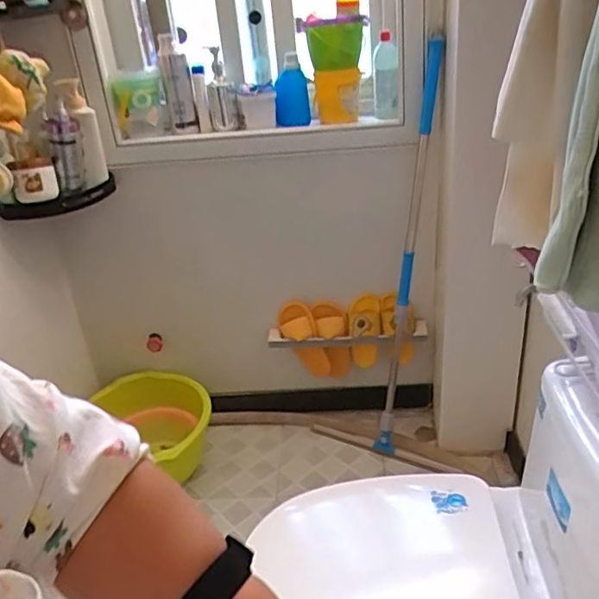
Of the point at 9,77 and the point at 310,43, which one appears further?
the point at 310,43

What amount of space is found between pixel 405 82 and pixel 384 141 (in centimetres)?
19.1

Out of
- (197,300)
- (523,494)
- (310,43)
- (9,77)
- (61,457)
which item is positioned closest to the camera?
(61,457)

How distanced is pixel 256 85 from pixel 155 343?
832 mm

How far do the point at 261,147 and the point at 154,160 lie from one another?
0.304m

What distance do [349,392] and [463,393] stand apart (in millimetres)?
364

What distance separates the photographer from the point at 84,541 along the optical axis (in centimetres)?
32.1

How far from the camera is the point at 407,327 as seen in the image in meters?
1.702

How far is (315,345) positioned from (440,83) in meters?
0.813

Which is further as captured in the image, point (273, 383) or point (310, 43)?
point (273, 383)

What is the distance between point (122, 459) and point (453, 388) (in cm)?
165.4

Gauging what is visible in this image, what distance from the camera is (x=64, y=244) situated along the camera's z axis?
1671 mm

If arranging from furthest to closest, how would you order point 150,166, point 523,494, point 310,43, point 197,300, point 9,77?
point 197,300 > point 150,166 > point 310,43 > point 9,77 > point 523,494

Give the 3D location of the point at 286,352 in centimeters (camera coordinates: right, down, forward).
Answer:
(-4.2, 16.6, 181.3)

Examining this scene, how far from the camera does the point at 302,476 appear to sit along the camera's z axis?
1710 mm

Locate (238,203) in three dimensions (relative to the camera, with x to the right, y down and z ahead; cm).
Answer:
(-17.4, -27.5, 165.7)

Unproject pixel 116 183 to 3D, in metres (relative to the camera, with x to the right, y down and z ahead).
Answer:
(-0.514, -0.327, 1.629)

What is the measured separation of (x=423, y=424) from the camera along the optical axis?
5.990ft

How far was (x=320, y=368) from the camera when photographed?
1790 mm

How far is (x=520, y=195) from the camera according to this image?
0.843m

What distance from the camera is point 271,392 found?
6.257 ft

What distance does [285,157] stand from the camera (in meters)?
1.580

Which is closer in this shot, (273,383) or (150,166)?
(150,166)
